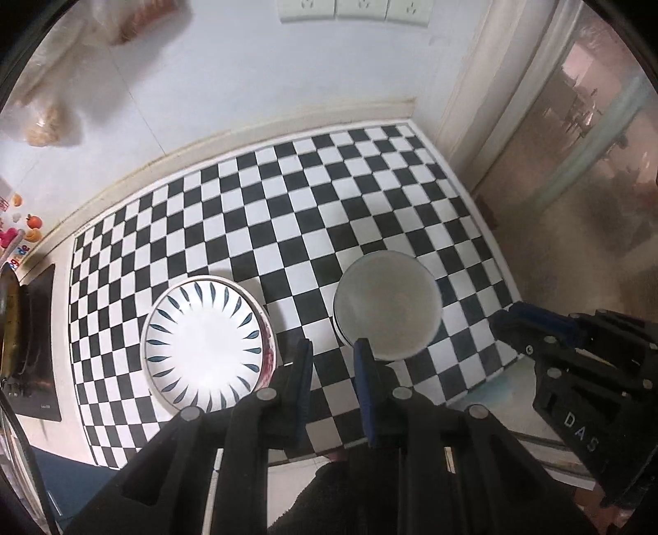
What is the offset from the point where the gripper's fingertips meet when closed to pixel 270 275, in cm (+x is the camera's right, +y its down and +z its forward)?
(-9.5, -3.0, 25.4)

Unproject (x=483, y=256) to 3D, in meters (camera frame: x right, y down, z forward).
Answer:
(0.291, -0.031, 0.421)

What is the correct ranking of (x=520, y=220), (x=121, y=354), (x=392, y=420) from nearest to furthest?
(x=392, y=420) < (x=121, y=354) < (x=520, y=220)

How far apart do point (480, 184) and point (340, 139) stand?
344mm

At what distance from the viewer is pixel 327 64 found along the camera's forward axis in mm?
369

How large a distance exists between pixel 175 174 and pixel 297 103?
31.1cm

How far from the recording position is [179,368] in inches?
12.51

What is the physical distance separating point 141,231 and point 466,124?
0.710 metres

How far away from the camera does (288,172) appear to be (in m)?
0.454

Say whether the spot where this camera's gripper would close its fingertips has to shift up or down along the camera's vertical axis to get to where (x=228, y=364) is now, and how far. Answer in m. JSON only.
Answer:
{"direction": "down", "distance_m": 0.099}

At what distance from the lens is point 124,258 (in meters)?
0.382

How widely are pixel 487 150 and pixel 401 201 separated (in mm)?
245

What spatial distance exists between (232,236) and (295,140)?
0.842ft

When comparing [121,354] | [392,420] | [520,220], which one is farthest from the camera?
[520,220]

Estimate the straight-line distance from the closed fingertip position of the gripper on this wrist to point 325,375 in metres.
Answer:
0.236

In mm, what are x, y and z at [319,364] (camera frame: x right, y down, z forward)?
(-18, 131, 343)

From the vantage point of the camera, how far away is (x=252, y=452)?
0.051 m

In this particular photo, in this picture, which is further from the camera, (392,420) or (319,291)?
(319,291)

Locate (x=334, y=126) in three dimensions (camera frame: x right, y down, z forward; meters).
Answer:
(0.006, -0.334, 0.506)

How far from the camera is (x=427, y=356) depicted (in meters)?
0.353

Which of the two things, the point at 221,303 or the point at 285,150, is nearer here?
the point at 221,303

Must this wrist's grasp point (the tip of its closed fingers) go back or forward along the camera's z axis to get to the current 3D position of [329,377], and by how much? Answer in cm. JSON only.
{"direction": "forward", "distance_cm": 20.7}

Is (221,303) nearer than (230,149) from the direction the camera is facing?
Yes

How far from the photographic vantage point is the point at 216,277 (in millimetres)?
350

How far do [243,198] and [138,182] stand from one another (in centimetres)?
29.9

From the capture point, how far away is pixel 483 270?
411 mm

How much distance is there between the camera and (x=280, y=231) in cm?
41.1
